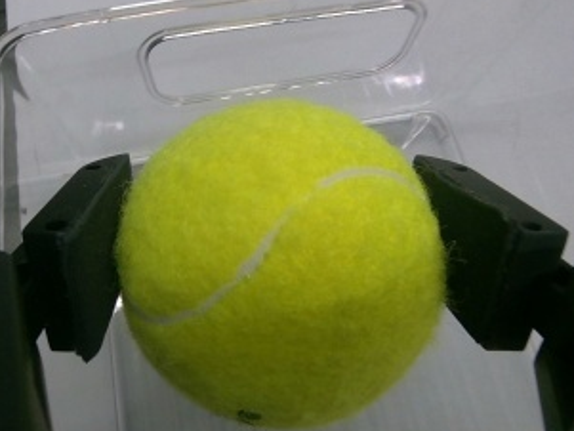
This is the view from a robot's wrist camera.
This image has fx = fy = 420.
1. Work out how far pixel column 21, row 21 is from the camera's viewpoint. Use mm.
approx. 190 millimeters
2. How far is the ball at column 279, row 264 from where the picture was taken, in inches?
approx. 2.7 inches
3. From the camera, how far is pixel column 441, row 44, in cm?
approx. 20.0 centimeters
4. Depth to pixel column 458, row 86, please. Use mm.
approx. 192 millimeters
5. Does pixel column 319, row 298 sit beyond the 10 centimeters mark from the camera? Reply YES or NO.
NO
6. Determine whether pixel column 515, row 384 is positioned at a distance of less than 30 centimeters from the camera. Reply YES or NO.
YES
